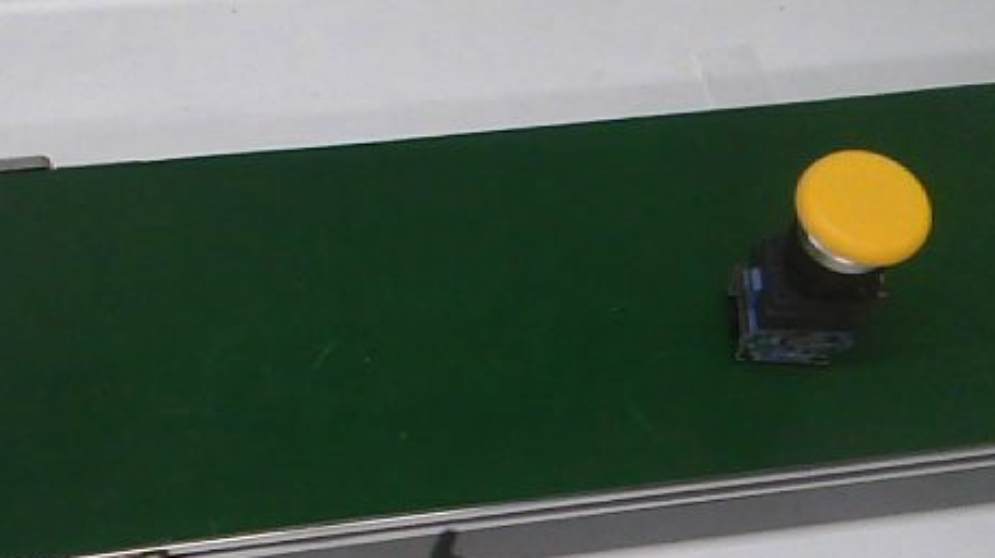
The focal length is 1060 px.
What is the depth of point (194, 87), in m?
0.494
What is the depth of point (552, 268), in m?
0.380
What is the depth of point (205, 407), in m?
0.352
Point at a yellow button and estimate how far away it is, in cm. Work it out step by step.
Location: (861, 205)
Edges: (798, 208), (930, 208)
Apparent size = 930 - 798 = 132 px
Physical size ≈ 3.7 cm
Depth = focal length * physical size / apparent size = 1060 * 3.7 / 132 = 29.7 cm
